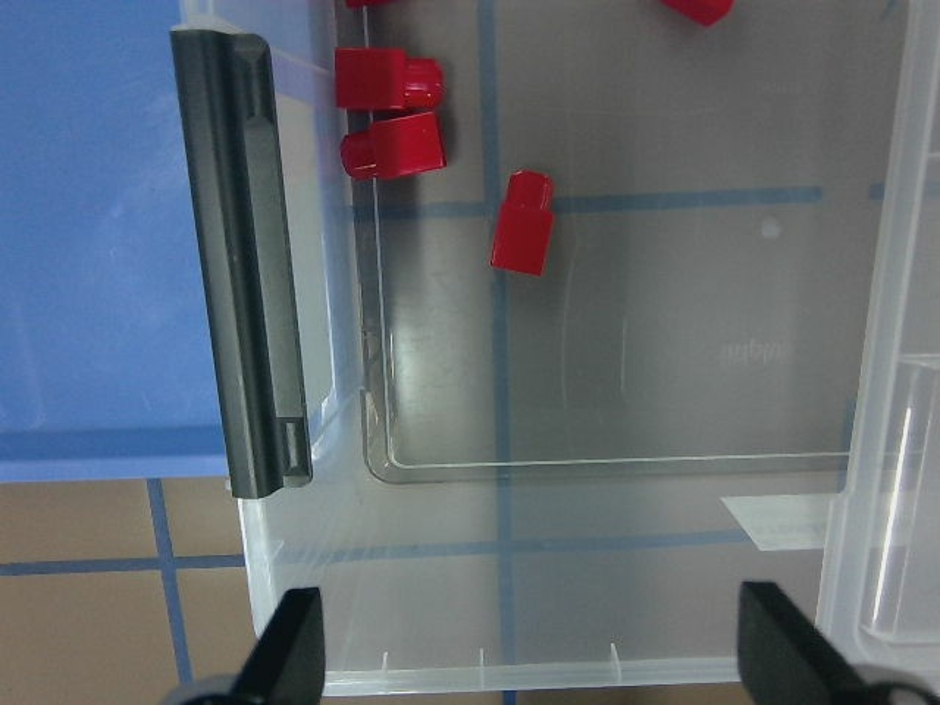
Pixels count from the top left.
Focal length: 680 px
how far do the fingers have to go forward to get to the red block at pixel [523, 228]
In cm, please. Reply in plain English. Counting only the direction the gripper points, the red block at pixel [523, 228] is ahead of the jaw tips by 24.0cm.
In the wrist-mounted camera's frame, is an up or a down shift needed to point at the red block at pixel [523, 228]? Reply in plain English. In the wrist camera image, pointing straight at the red block at pixel [523, 228] requires the gripper to move up.
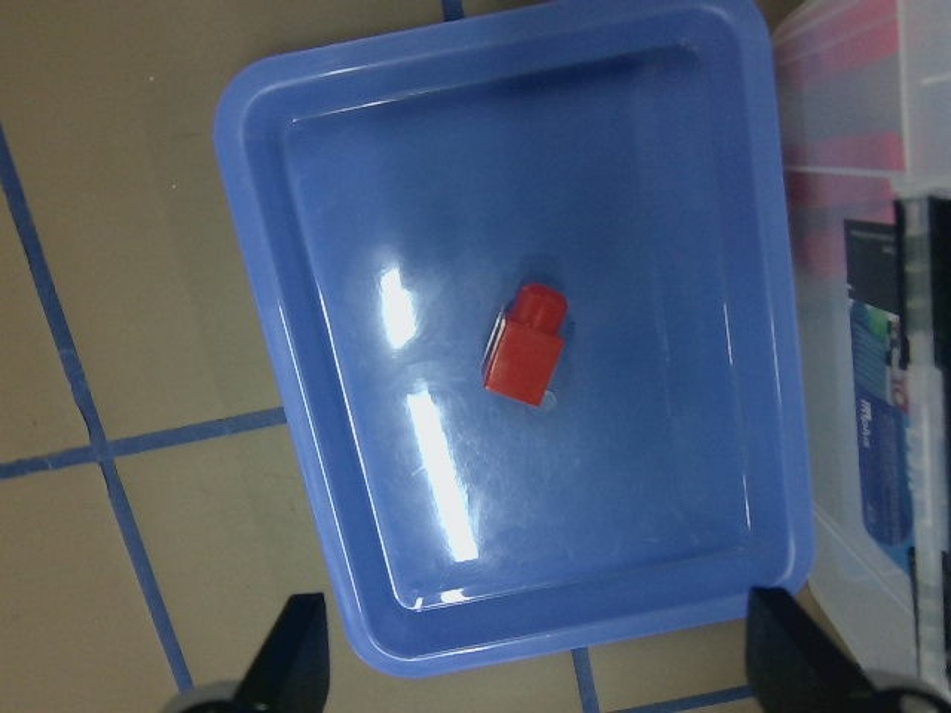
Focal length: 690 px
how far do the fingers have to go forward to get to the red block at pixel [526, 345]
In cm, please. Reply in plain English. Counting only the direction the gripper points, the red block at pixel [526, 345] is ahead of the jaw tips by 18.7cm.
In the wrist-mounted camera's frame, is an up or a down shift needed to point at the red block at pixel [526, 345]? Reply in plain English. In the wrist camera image, pointing straight at the red block at pixel [526, 345] requires the gripper to move up.
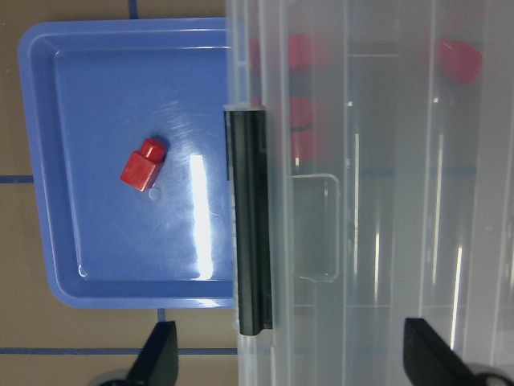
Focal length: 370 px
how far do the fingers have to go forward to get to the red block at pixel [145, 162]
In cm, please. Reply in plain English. Counting only the direction the gripper points, the red block at pixel [145, 162] is ahead of the jaw tips by 26.5cm.
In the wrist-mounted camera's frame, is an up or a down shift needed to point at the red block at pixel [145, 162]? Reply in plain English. In the wrist camera image, pointing straight at the red block at pixel [145, 162] requires the gripper to move up.
